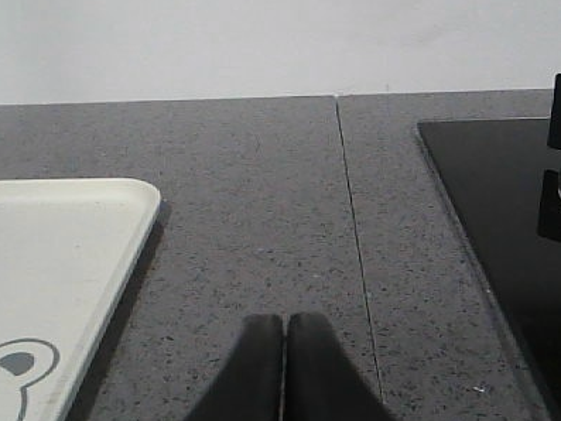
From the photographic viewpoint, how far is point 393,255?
1.209 ft

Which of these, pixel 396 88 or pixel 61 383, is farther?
pixel 396 88

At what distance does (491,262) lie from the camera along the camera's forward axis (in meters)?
0.351

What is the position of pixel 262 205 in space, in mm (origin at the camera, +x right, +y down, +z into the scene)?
(-11, -3, 437)

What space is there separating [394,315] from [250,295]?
0.071 metres

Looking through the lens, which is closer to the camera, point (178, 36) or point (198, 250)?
point (198, 250)

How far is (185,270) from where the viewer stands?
0.368m

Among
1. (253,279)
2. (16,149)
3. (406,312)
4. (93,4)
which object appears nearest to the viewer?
(406,312)

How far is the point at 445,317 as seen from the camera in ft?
1.030

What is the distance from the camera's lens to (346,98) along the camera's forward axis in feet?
2.127

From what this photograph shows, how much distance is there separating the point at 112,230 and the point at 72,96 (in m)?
0.298

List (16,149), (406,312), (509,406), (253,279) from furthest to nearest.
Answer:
(16,149) → (253,279) → (406,312) → (509,406)

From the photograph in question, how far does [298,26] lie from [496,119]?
195 mm

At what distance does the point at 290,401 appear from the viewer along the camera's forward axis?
96 mm

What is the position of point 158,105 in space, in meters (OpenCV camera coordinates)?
(-0.114, -0.099, 0.651)

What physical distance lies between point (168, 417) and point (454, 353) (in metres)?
0.118

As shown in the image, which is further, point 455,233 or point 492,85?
point 492,85

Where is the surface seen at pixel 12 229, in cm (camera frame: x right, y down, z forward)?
(-16.0, 1.1, 41.8)

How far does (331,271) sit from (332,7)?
13.31 inches

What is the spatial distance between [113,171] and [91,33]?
0.195m

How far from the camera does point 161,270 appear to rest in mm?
369

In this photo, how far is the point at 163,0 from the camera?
621mm

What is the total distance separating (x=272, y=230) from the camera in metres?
0.403
